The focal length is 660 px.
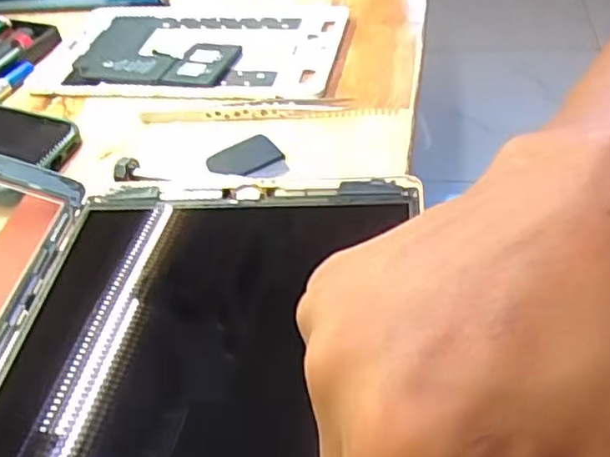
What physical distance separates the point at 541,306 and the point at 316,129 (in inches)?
10.89

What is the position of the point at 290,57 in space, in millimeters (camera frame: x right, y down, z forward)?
(-10, -116, 445)

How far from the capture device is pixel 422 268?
0.156 m

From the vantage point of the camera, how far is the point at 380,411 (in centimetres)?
13.0

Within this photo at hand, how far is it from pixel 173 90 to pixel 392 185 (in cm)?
17.4

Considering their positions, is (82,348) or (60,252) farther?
(82,348)

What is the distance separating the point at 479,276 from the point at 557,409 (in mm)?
32

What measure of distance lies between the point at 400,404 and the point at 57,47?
425mm

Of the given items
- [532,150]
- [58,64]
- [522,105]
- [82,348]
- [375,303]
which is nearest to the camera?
[375,303]

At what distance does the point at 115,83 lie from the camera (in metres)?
0.428

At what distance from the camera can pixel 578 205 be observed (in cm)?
15.8

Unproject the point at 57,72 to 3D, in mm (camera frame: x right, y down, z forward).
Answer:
(-168, -105, 449)

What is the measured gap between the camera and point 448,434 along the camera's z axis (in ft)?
0.417

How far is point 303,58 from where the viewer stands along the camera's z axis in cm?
44.0

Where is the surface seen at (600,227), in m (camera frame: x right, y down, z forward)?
(0.071, 0.000, 0.155)

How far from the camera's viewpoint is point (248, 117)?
1.298 ft

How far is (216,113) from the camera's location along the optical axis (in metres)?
0.396

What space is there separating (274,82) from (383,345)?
1.009ft

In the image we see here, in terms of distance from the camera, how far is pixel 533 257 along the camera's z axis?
5.86 inches

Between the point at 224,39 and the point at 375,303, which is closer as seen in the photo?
the point at 375,303

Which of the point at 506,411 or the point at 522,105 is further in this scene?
the point at 522,105

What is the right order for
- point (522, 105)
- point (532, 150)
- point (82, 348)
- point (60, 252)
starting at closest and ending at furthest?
point (532, 150), point (60, 252), point (82, 348), point (522, 105)

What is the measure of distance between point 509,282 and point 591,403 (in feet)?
0.098
